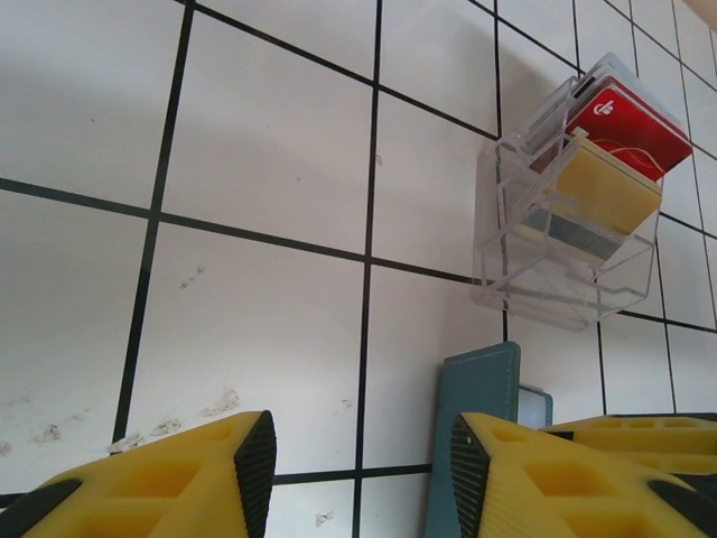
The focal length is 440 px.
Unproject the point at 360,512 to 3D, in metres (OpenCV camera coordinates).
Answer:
(0.002, 0.108, 0.197)

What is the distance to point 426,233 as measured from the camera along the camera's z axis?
0.246 metres

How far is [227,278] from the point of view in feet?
0.604

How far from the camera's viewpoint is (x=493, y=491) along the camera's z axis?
0.221 feet

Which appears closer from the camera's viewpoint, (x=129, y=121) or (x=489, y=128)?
(x=129, y=121)

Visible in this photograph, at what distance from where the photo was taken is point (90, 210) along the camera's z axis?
16.2 cm

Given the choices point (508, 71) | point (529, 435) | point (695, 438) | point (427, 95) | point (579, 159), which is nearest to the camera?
point (529, 435)

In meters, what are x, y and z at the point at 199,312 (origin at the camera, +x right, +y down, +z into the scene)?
(-0.062, 0.016, 0.176)

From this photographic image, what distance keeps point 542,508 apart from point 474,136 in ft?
0.851

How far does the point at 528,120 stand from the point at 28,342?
26.8 cm

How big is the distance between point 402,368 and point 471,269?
76mm

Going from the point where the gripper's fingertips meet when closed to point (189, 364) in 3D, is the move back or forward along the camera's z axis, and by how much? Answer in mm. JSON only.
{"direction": "forward", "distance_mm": 77}

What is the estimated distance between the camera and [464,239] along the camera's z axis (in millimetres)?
261

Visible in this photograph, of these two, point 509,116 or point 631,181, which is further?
point 509,116

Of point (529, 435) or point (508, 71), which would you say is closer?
point (529, 435)

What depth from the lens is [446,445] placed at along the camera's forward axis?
213mm

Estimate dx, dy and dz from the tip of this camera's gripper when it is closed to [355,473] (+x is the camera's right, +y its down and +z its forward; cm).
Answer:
(-0.2, 5.7, 10.5)

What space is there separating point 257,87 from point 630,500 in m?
0.206

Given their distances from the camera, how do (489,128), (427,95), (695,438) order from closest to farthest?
(695,438) < (427,95) < (489,128)

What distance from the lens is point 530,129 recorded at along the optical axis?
0.261m

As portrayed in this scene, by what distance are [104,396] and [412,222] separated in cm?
16.4

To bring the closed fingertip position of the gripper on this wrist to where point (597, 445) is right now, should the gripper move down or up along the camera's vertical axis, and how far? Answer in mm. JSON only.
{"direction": "down", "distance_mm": 29}

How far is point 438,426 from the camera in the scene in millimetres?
222

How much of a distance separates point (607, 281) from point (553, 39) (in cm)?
20.0

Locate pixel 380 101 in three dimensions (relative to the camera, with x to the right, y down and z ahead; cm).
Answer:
(1.3, -9.4, 24.5)

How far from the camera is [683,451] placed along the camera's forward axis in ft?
0.482

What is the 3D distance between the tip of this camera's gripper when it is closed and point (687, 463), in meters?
0.101
